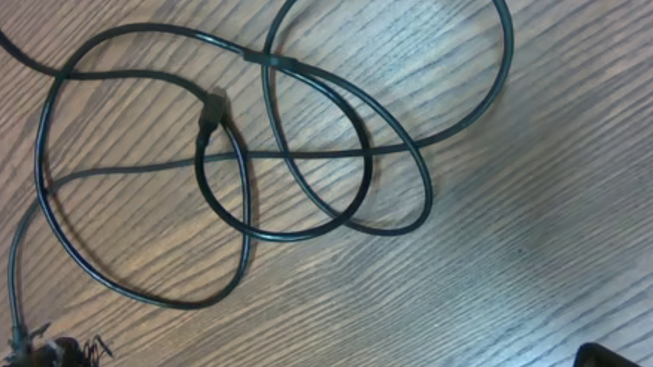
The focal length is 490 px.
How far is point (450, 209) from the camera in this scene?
275mm

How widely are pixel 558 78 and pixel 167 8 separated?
22.7cm

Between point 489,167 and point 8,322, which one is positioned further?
point 8,322

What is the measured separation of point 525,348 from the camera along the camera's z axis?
27.9cm

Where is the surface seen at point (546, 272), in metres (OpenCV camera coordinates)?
(0.124, 0.050, 0.268)

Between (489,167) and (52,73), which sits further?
(52,73)

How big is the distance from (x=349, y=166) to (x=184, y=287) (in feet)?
0.467

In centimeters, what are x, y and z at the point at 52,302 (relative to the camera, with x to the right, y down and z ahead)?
(-20.1, 8.7, 35.8)

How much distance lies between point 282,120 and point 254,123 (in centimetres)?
1.8

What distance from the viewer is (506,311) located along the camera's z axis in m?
0.278

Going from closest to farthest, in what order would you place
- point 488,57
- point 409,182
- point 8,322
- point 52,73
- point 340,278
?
point 488,57, point 409,182, point 340,278, point 52,73, point 8,322

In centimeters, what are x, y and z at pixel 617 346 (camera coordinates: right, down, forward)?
(16.4, 9.2, 26.6)

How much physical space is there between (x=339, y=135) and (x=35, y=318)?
0.274 m

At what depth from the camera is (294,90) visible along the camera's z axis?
0.285 metres

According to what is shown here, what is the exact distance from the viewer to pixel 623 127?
0.245 m

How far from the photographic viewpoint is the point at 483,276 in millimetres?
277

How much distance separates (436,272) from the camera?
284mm

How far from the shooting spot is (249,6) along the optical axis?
282 millimetres

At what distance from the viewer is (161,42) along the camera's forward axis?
299 millimetres

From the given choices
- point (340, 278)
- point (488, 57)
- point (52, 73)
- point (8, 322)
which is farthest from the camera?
point (8, 322)

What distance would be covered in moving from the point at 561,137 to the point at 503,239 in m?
0.063

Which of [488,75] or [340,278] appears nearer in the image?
[488,75]

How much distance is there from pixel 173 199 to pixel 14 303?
15.9cm
